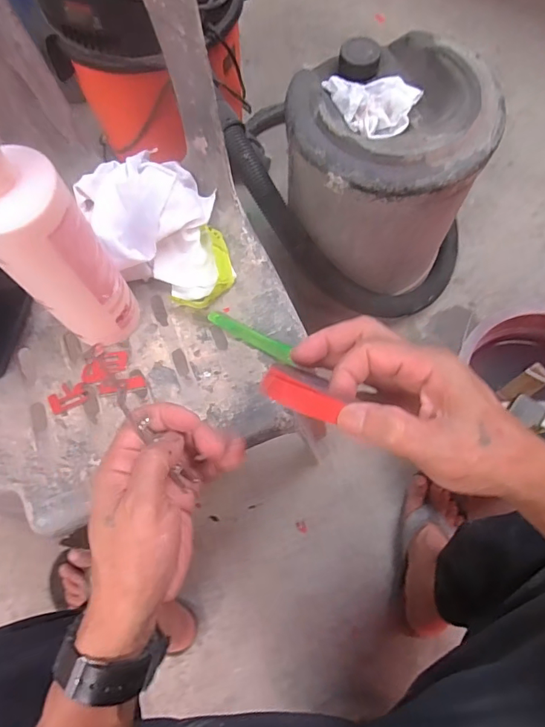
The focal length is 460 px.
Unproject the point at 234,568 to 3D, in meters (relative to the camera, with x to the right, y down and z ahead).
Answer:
(-0.064, 0.349, 0.777)

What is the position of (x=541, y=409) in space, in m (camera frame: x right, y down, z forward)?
(0.412, 0.070, 0.702)

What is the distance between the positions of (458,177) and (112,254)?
0.439 meters

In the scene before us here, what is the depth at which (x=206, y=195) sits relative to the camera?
549 millimetres

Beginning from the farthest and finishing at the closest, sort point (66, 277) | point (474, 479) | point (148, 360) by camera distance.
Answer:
point (148, 360) > point (66, 277) > point (474, 479)

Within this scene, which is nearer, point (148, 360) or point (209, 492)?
point (148, 360)

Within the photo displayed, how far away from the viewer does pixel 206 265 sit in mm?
531

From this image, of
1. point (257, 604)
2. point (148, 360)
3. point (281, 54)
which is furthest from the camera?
point (281, 54)

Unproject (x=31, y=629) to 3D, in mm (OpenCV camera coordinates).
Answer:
(-225, 249, 428)

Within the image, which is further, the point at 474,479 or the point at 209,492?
the point at 209,492

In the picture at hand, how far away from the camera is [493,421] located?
9.75 inches

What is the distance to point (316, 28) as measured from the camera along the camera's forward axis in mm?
1227

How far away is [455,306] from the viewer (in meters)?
0.930

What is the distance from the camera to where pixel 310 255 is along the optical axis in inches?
29.72

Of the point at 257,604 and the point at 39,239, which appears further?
the point at 257,604

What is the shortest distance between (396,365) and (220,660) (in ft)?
2.199

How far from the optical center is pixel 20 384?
0.492m

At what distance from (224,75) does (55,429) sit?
63.1 centimetres

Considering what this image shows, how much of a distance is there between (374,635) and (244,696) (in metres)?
0.221

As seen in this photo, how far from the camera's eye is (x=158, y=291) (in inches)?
21.28

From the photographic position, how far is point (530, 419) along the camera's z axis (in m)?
0.695

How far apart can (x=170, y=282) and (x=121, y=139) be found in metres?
0.505

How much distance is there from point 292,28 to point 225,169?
1.013 metres
